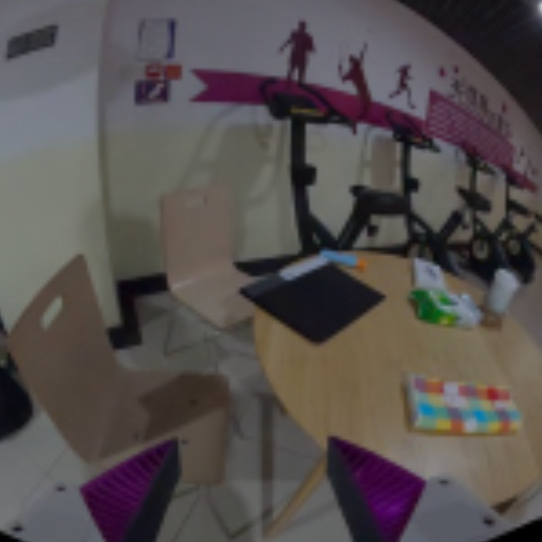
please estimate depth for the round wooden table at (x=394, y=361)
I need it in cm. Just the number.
61.0

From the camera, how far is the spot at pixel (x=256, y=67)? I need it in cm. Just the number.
175.8

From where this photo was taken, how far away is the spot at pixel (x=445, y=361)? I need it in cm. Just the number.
62.5

